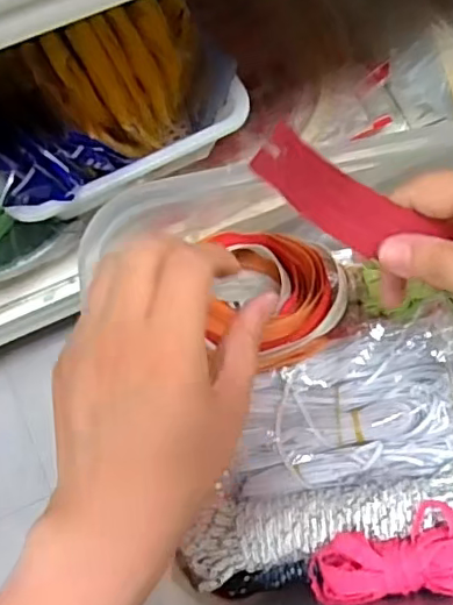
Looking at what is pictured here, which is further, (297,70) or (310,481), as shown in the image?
(297,70)

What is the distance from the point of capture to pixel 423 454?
36.4 cm

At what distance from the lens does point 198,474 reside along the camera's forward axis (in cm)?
25.1

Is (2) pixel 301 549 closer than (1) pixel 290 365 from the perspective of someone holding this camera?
Yes

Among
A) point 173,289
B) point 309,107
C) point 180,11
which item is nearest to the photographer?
point 173,289

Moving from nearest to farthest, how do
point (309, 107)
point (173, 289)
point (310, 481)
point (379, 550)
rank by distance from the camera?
point (173, 289) < point (379, 550) < point (310, 481) < point (309, 107)

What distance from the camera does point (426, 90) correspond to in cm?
74.3

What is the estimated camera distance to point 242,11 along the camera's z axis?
0.792 m

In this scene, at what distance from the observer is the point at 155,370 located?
234mm

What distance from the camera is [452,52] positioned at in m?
0.742

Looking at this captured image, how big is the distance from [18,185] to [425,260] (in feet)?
1.351

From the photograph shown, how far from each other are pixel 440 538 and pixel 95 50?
1.723ft

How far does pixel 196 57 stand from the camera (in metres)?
0.653

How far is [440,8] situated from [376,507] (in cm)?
63.9

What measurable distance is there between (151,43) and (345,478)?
0.470 meters

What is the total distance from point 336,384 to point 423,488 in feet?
0.257

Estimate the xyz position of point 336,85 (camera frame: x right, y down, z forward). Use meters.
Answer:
(0.133, -0.262, 0.779)

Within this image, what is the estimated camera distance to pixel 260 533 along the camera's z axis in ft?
1.151

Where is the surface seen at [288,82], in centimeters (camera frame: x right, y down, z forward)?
(7.5, -26.5, 78.0)

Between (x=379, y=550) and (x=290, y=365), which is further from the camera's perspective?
(x=290, y=365)

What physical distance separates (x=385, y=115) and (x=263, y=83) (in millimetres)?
151

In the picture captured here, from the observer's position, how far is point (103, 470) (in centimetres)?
24.6

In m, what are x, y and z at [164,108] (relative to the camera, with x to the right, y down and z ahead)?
(-0.062, -0.193, 0.653)
